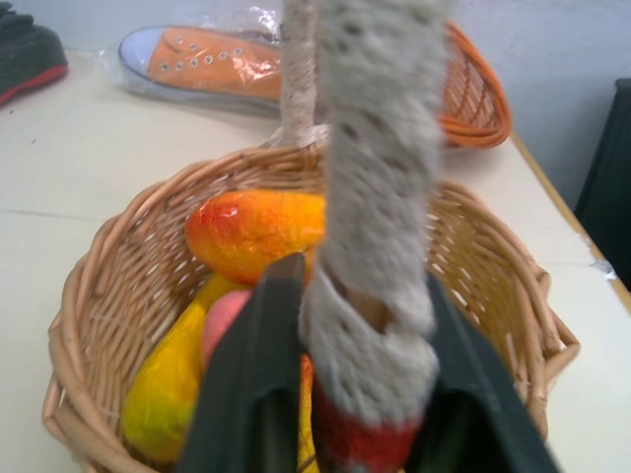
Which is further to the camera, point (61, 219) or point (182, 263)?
point (61, 219)

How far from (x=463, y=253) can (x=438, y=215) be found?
0.03m

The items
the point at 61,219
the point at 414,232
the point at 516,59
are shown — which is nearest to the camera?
the point at 414,232

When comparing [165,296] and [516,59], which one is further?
[516,59]

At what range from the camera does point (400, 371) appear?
0.06m

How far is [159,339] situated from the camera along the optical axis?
0.19 meters

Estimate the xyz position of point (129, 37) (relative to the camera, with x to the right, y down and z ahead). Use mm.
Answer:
(-208, -226, 444)

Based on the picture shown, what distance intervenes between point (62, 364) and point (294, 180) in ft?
0.51

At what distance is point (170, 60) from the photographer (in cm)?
42.8

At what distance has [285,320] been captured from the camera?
0.07 m

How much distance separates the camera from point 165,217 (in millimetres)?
206

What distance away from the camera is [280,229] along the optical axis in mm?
186

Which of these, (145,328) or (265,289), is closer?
(265,289)

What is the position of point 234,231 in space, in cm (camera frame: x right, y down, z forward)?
(-3.7, -0.2, 19.0)

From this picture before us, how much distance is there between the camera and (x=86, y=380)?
12.6 centimetres

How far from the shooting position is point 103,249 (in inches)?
6.98

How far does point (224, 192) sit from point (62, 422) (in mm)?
132

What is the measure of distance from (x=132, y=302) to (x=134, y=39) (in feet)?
1.24

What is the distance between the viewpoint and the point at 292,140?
242 millimetres

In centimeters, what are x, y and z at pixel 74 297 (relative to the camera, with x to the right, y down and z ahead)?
(-9.0, 2.4, 14.8)

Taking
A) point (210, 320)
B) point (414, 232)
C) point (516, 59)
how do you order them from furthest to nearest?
point (516, 59) > point (210, 320) > point (414, 232)

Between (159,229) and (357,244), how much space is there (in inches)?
6.73

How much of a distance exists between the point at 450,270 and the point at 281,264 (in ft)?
0.48
